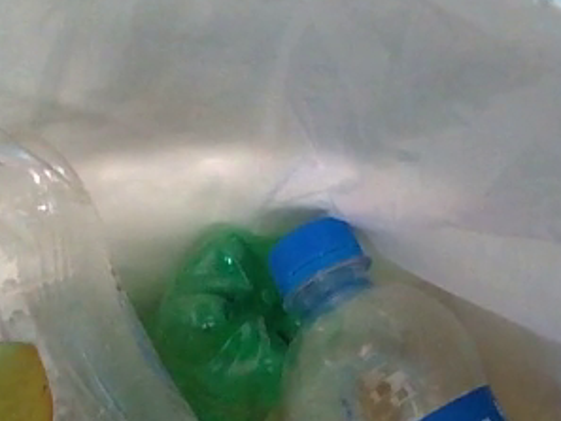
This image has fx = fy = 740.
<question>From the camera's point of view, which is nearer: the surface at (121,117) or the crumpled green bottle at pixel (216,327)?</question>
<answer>the surface at (121,117)</answer>
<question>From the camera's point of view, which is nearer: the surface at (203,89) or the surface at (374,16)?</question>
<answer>the surface at (374,16)</answer>
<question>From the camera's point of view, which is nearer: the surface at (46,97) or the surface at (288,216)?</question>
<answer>the surface at (46,97)</answer>
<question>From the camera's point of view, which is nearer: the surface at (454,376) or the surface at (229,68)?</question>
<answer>the surface at (229,68)</answer>
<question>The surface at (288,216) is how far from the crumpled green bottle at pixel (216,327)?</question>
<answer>4.3 centimeters</answer>
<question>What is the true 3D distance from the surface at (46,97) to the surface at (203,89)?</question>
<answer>3.7 centimeters</answer>
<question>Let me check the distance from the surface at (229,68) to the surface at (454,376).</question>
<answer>10.6 centimeters</answer>
